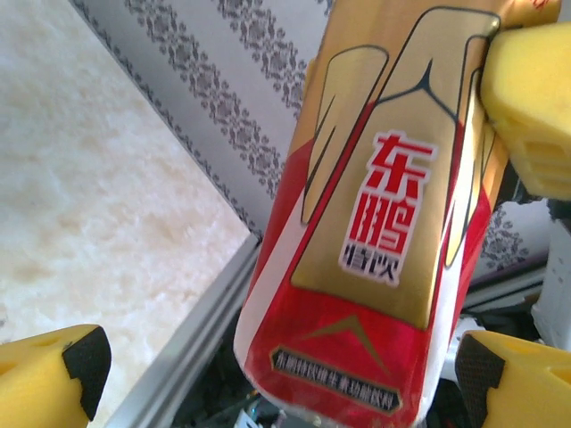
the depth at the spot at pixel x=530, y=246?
approximately 0.595 metres
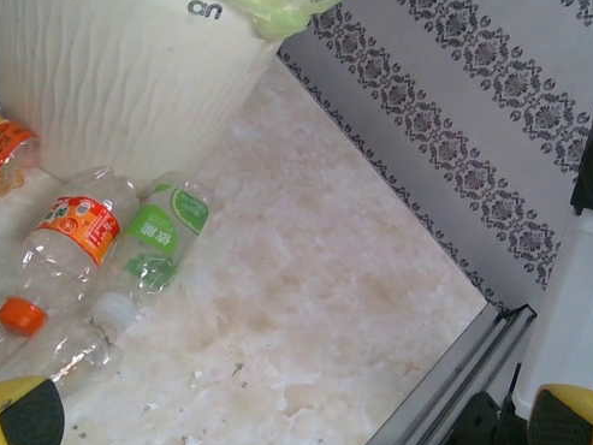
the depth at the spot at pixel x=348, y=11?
approximately 0.763 metres
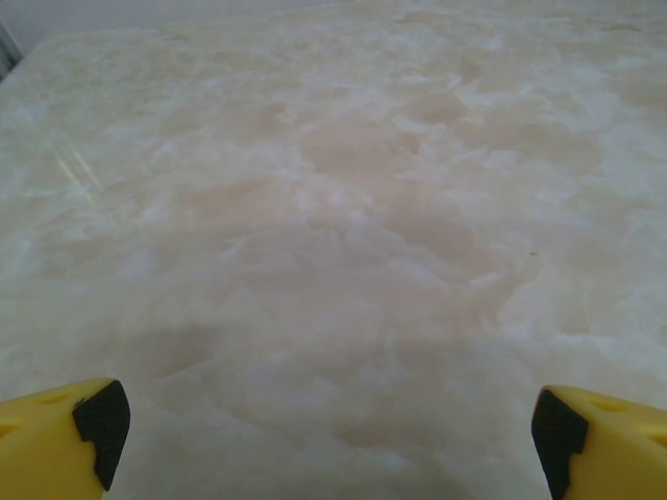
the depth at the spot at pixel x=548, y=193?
approximately 0.207 metres
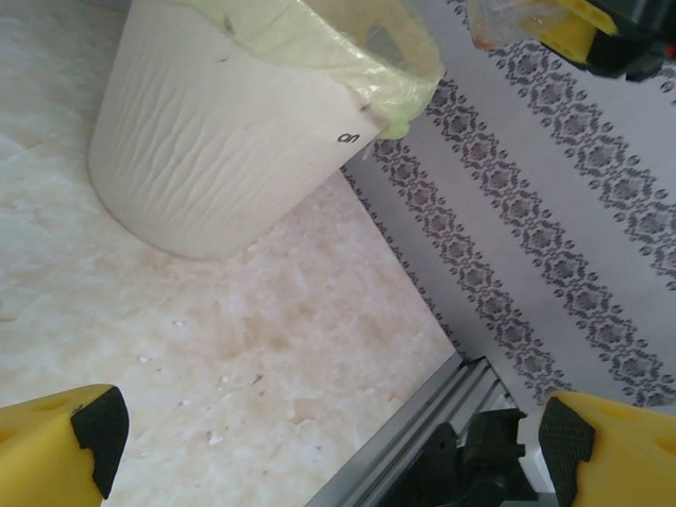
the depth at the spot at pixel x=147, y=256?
approximately 0.433 metres
